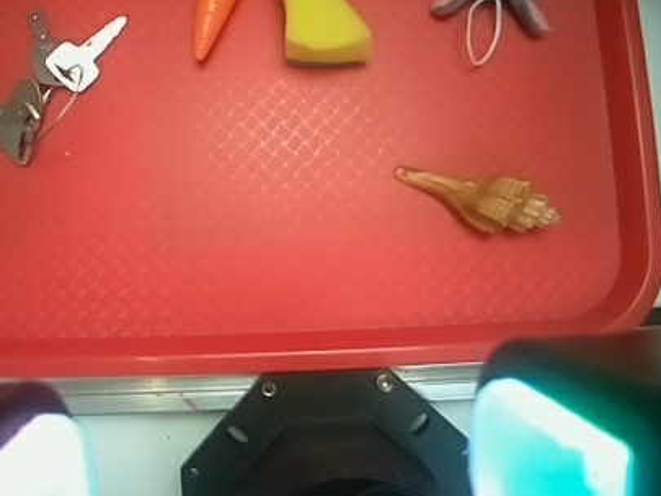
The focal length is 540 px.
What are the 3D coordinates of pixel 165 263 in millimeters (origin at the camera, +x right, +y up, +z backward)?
(-89, -9, -288)

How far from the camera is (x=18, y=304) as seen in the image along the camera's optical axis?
281 millimetres

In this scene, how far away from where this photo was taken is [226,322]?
11.38 inches

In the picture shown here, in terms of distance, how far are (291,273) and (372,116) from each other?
0.098m

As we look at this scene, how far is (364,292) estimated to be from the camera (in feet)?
0.969

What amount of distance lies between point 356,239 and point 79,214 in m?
0.154

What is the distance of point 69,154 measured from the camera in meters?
0.287

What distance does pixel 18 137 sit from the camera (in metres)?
0.283

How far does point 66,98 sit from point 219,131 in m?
0.090

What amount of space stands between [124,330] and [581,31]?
31.0 centimetres

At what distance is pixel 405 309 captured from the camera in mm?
297

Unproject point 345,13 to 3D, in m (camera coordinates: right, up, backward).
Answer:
(0.008, 0.122, -0.275)

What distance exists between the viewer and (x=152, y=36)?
29.3 centimetres

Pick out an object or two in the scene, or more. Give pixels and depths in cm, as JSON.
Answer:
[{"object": "keys", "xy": [36, 87], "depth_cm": 28.6}, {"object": "tray", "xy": [283, 318], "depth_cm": 29.1}, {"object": "shell", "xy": [483, 203], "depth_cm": 28.7}]

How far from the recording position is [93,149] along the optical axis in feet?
0.944
